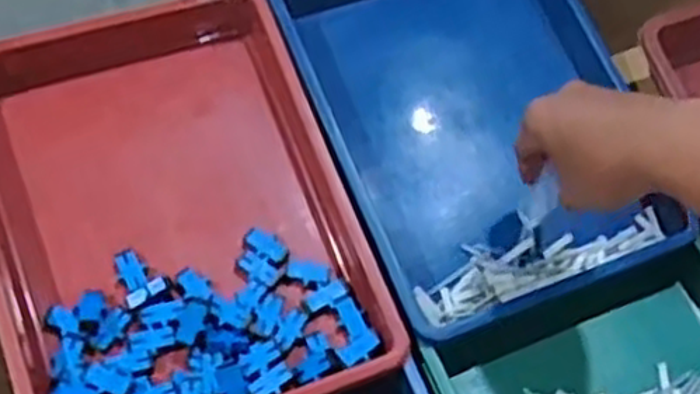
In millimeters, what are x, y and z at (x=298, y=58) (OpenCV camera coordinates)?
(-37, -101, 689)

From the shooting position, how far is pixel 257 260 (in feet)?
2.151

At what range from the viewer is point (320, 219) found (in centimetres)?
67.2

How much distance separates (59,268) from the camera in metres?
0.656

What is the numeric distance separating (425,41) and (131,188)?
0.829 ft

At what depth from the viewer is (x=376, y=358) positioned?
2.036 ft

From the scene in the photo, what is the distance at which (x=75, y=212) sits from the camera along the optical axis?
66.5cm

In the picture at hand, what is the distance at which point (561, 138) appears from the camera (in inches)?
20.63

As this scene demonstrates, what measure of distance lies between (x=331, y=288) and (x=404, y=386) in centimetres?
9.0

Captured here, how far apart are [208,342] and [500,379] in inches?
7.83

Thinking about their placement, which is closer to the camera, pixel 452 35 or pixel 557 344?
pixel 557 344

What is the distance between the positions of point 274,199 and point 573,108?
0.802ft

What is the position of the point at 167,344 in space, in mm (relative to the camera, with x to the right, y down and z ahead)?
(-119, 97, 632)

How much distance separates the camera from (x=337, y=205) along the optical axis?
65.7 cm

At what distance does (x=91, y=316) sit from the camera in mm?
628

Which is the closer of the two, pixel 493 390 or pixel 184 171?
pixel 493 390

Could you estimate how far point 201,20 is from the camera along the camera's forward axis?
71.1 centimetres

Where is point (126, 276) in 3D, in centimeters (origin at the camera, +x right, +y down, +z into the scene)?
(-14.8, 5.4, 64.7)

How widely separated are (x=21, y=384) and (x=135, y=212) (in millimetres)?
143

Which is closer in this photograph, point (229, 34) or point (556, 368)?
point (556, 368)

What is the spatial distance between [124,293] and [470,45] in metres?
0.323
